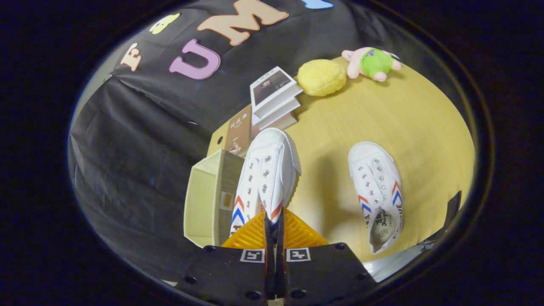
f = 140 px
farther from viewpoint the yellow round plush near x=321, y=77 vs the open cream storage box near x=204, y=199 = open cream storage box
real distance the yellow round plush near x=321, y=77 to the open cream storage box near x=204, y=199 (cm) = 57.8
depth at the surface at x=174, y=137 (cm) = 83.8
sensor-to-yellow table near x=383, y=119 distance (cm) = 26.0
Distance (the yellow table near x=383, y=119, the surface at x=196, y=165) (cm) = 56.9
